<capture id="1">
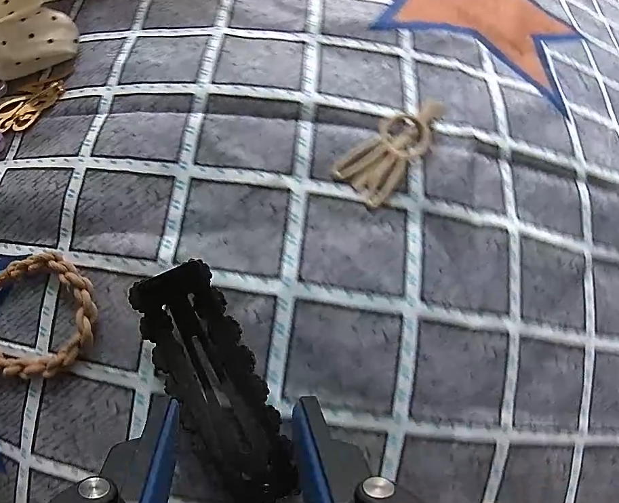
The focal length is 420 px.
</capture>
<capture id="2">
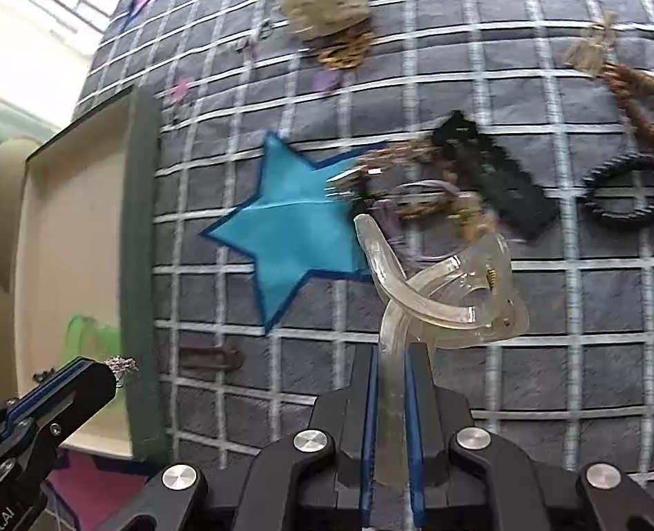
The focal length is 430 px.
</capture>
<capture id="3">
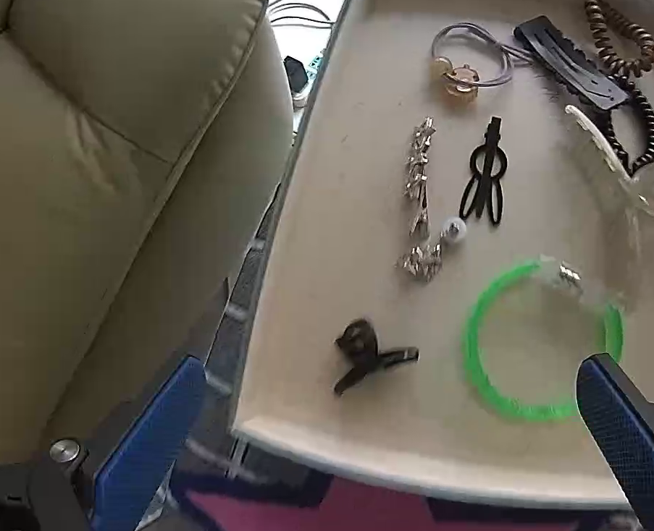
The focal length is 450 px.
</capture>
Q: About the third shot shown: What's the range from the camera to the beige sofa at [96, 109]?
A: About 38.3 centimetres
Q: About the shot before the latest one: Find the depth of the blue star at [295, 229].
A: About 26.1 centimetres
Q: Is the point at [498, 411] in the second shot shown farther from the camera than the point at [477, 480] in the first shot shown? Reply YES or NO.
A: YES
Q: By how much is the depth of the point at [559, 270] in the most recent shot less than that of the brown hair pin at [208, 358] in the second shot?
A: 8.8 centimetres
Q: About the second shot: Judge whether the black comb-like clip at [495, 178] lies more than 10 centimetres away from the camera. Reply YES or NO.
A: YES
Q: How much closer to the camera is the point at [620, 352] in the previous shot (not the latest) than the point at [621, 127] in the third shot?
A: 2.8 centimetres
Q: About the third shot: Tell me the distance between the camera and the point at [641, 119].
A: About 19.9 centimetres
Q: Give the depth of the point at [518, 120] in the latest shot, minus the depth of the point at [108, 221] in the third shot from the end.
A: 7.4 centimetres
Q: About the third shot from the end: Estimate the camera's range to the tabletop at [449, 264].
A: About 14.7 centimetres
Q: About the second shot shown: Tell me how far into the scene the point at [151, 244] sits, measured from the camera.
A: About 31.0 centimetres
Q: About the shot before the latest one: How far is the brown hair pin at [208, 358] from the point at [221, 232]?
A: About 8.6 centimetres
